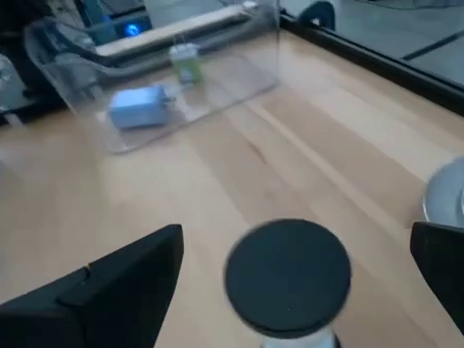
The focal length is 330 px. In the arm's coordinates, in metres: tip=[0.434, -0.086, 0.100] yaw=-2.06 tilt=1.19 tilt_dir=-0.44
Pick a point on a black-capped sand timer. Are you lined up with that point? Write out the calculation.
Black-capped sand timer: at (288, 275)
Spot straight below the gripper: (305, 266)
Gap right in the image ~ -0.007 m
Gap up in the image ~ -0.002 m
Image right, in the arm's axes = (cos(yaw), sin(yaw)) = (cos(-2.06), sin(-2.06)) = (-0.470, -0.883)
Image up, in the arm's axes = (-sin(yaw), cos(yaw)) = (0.883, -0.470)
Move = gap right * image right + gap up * image up = -0.007 * (-0.470, -0.883) + (-0.002) * (0.883, -0.470) = (0.002, 0.007) m
Target = tip + move = (0.434, -0.086) + (0.002, 0.007) = (0.436, -0.079) m
Length of the move = sqrt(0.002**2 + 0.007**2) = 0.007 m
Lined up (within 0.02 m)? 0.007 < 0.02, so yes
